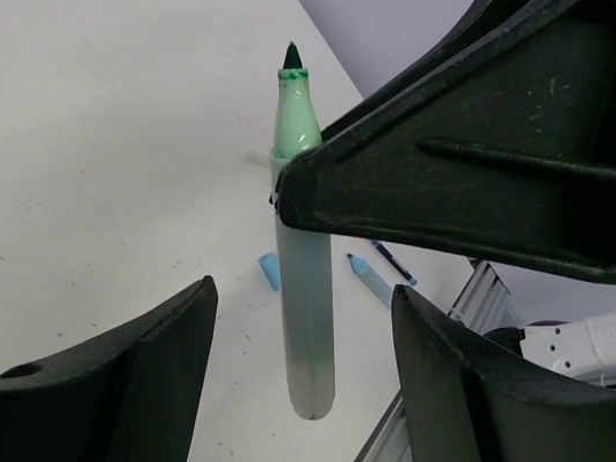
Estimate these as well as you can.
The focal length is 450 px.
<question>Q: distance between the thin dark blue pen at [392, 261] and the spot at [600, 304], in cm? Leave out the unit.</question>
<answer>40.0</answer>
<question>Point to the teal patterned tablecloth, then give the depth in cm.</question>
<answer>No teal patterned tablecloth in view.</answer>
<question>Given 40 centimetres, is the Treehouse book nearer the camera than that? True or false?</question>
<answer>Not found.</answer>
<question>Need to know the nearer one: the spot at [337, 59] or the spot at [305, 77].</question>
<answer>spot at [305, 77]</answer>
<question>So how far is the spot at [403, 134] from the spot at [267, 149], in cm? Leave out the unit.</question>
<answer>49.7</answer>
